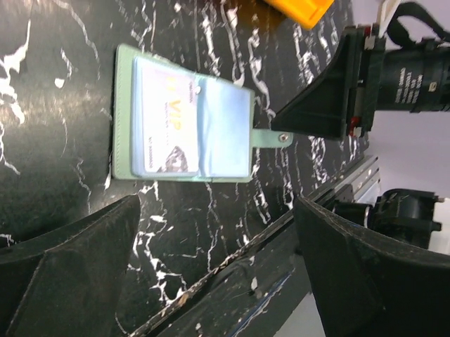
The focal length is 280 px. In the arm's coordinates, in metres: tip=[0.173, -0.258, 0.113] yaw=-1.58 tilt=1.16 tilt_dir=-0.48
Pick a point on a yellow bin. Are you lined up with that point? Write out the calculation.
Yellow bin: at (306, 12)
Going straight down, the gripper lands at: (125, 200)
Offset right in the image ≈ 0.217 m
Offset up in the image ≈ 0.244 m
Image right, in the arm's axes = (cos(yaw), sin(yaw)) = (cos(-1.58), sin(-1.58)) = (-0.009, -1.000)
Image up, in the arm's axes = (-sin(yaw), cos(yaw)) = (1.000, -0.009)
Move = offset right × image right + offset up × image up = 0.217 × (-0.009, -1.000) + 0.244 × (1.000, -0.009) = (0.242, -0.219) m
Goal = tip + move = (0.173, -0.258) + (0.242, -0.219) = (0.415, -0.477) m
Length of the move = √(0.242² + (-0.219)²) = 0.326 m
Lined up (within 0.02 m)? 0.326 ≥ 0.02, so no
